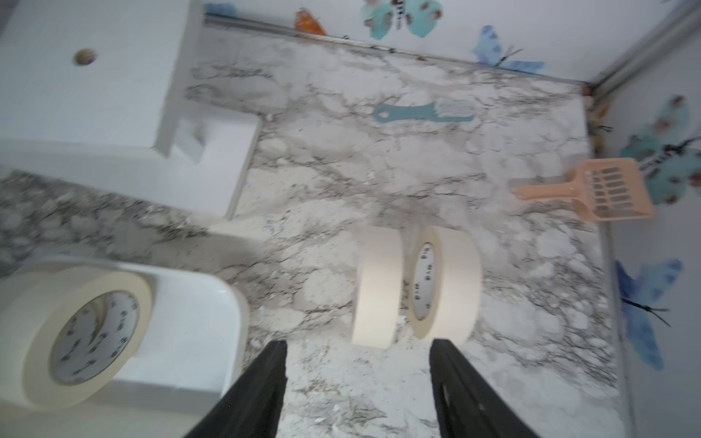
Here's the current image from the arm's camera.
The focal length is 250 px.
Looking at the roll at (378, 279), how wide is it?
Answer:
4.0 centimeters
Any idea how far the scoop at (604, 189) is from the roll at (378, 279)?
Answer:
40.7 centimeters
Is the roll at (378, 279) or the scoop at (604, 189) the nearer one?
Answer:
the roll
